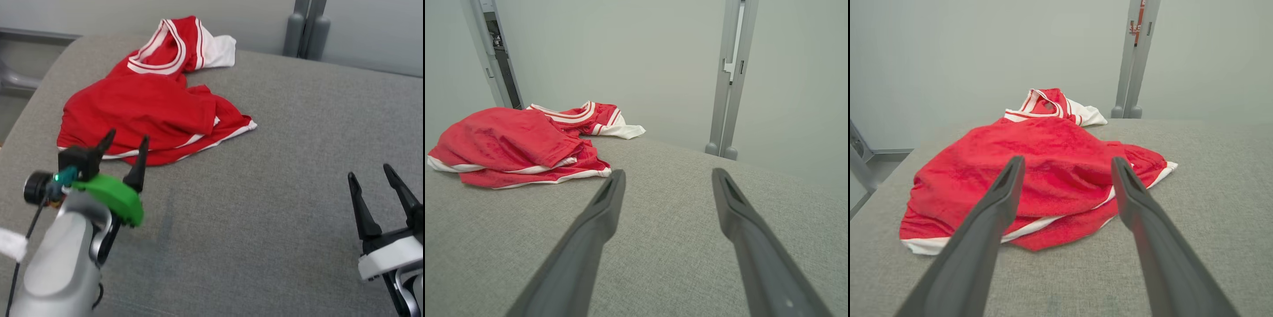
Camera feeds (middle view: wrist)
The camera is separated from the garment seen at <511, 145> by 34.4 centimetres.
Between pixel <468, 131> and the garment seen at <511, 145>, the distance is 8.3 centimetres.
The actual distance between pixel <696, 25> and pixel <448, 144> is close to 62.5 centimetres.
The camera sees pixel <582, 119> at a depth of 47.4 centimetres.
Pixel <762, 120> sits 59.8 centimetres from the camera.
